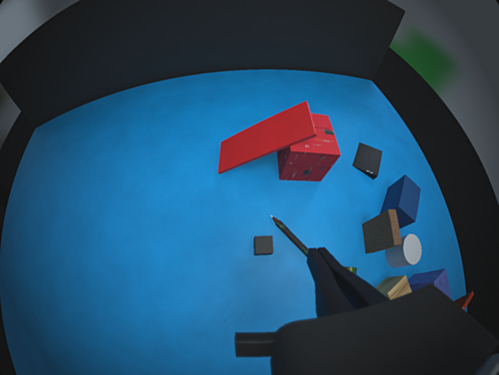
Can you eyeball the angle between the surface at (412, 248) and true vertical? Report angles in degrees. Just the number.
90
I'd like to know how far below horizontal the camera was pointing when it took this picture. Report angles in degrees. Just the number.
64
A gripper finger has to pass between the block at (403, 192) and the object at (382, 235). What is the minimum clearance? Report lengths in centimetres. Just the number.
2.7
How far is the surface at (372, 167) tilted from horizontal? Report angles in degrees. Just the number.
16
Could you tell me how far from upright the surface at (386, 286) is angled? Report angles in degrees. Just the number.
0
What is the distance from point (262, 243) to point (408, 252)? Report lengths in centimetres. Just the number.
22.8
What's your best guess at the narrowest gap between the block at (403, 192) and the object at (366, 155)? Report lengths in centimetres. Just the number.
3.7
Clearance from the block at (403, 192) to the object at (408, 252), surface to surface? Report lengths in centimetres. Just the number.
1.8
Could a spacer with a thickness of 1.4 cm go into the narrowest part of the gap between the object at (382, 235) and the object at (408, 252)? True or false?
true
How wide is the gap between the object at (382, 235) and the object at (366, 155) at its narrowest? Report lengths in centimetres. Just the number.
9.2
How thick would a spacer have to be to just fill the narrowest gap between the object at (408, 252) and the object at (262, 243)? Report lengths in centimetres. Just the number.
19.9
